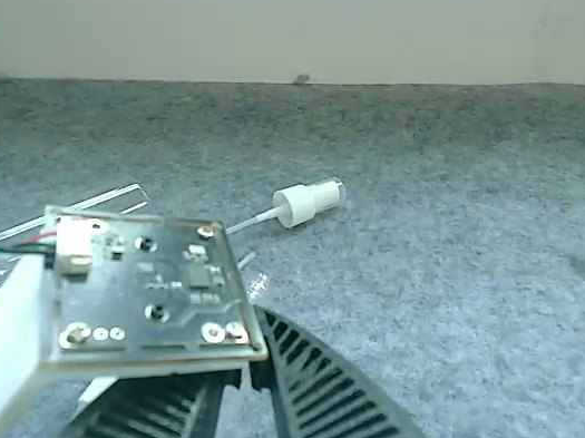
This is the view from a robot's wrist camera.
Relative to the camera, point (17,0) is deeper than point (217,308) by 29.7 centimetres.
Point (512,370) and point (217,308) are 17.5 centimetres apart.
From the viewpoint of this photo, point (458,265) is 27.9 centimetres away.
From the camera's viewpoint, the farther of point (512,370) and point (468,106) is point (468,106).
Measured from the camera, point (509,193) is 32.9 centimetres away.
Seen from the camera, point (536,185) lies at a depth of 33.6 centimetres.
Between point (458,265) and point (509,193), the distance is 8.2 centimetres.
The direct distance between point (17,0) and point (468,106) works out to 37.7 centimetres.
